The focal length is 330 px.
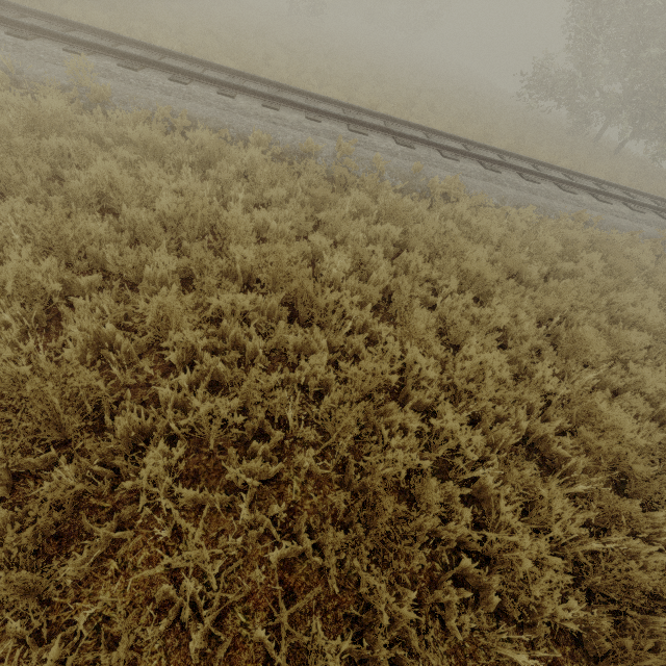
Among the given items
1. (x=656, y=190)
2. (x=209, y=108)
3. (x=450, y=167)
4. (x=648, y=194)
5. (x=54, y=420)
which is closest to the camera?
(x=54, y=420)

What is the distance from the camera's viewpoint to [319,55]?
20016 millimetres

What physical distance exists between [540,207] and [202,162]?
8.65m

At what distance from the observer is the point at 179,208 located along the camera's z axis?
15.0ft

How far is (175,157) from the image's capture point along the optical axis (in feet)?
19.9

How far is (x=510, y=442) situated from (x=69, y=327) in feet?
15.0

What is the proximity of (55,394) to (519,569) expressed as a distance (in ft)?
12.2

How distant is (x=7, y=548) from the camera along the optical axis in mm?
2057

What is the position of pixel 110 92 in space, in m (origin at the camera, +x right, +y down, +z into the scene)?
(-4.55, -4.93, 6.82)

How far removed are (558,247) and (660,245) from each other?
493 centimetres

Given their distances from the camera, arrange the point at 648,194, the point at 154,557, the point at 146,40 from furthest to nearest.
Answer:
the point at 648,194
the point at 146,40
the point at 154,557

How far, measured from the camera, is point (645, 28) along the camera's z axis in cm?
1769

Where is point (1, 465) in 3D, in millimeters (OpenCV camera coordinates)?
(-2335, 935, 2346)

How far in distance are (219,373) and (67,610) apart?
1.93m

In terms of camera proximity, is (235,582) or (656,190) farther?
(656,190)

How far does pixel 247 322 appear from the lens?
164 inches

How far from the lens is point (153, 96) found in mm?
7277

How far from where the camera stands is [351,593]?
8.37ft

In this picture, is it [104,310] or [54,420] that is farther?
[104,310]

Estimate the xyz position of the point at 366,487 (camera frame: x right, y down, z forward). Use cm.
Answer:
(30, 138, 298)

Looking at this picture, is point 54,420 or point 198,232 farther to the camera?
point 198,232

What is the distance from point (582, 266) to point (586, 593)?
616 centimetres

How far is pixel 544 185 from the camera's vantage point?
10.2 metres
